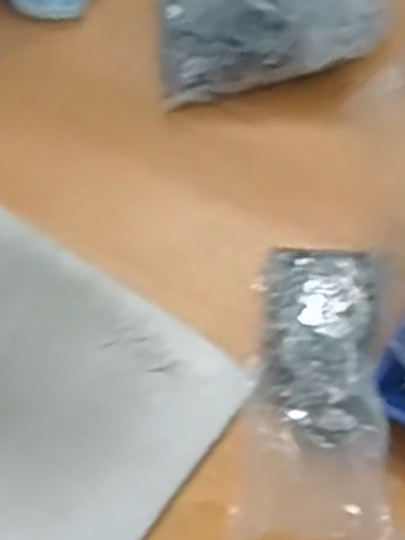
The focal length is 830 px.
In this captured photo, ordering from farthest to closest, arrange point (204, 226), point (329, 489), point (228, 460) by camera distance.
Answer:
point (204, 226) > point (228, 460) > point (329, 489)

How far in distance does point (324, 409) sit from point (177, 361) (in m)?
0.108

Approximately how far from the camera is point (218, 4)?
62.5 cm

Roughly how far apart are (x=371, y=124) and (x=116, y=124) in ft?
0.653

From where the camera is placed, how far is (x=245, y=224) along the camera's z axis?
63.2 centimetres

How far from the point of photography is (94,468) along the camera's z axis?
54.4 centimetres

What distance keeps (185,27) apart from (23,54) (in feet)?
0.466

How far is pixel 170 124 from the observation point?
662 millimetres

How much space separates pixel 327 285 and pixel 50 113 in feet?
0.890

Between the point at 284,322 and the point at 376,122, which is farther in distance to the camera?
the point at 376,122

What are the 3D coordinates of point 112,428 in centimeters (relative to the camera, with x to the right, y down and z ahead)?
(-5.9, 10.6, 55.6)

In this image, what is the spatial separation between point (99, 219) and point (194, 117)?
0.110m

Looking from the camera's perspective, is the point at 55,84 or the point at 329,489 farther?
the point at 55,84

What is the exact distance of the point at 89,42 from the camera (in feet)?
2.298

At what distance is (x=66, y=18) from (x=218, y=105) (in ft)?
0.490

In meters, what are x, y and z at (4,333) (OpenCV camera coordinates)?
(-0.135, 0.044, 0.589)

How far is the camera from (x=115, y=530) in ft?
1.726

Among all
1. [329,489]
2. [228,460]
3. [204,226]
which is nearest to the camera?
[329,489]

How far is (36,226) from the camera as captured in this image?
0.637 m

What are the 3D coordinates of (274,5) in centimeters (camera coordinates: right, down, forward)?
(5.4, -19.3, 62.1)

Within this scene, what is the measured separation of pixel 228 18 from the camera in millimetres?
625

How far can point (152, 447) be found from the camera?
549 millimetres

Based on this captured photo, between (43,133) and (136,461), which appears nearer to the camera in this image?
(136,461)
